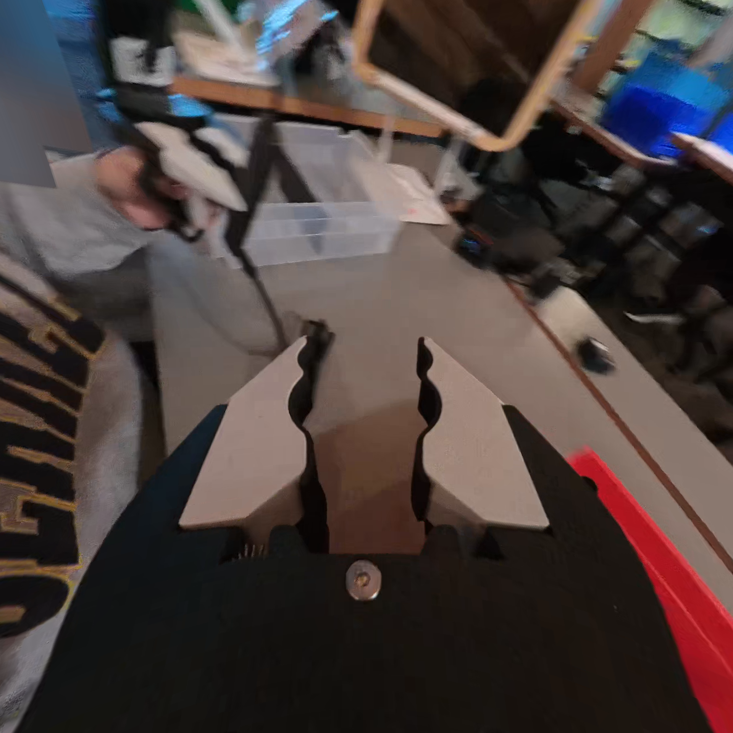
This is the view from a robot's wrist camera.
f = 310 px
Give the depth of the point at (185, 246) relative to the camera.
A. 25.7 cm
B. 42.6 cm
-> B
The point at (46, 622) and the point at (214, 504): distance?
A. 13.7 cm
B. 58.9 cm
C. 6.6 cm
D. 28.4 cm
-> D
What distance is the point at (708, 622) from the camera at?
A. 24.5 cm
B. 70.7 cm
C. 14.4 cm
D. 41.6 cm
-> A
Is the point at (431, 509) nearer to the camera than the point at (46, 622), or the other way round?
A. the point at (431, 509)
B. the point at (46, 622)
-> A
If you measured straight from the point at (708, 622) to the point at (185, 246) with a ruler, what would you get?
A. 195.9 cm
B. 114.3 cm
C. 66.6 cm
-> C
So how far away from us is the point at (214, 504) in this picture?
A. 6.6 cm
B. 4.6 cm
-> A
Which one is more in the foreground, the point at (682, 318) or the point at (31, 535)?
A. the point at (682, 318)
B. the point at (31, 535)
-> B
